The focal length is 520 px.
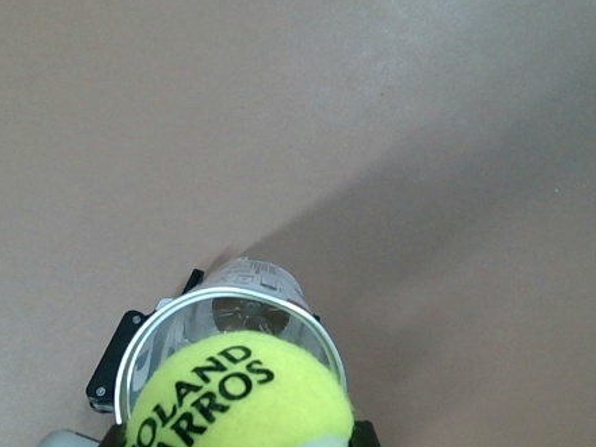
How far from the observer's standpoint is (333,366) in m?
0.180

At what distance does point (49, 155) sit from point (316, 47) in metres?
0.200

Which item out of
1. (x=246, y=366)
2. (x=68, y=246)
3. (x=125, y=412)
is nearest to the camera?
(x=246, y=366)

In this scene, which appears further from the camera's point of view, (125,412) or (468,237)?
(468,237)

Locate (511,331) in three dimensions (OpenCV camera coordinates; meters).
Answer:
(0.153, 0.078, 0.376)

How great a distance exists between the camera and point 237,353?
0.442 feet

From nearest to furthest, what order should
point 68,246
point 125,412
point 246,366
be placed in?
1. point 246,366
2. point 125,412
3. point 68,246

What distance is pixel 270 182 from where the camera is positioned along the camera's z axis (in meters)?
0.367

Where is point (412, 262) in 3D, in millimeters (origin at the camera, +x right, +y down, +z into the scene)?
(81, 28, 372)

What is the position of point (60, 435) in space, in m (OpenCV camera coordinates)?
(-0.113, 0.101, 0.237)

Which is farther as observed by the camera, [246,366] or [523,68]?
[523,68]

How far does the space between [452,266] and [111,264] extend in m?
0.240

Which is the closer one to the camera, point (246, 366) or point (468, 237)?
point (246, 366)

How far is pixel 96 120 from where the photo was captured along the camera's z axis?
36.0 cm

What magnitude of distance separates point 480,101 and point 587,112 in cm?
7.5

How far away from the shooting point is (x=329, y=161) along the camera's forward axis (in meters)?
0.368

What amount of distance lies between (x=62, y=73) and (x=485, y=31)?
0.960 feet

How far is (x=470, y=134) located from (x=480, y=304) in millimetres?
120

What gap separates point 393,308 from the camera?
37.2 centimetres

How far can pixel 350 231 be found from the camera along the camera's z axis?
14.55 inches

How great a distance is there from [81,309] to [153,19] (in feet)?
0.682

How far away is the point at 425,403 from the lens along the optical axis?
374mm

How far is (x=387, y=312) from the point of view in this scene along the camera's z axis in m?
0.372
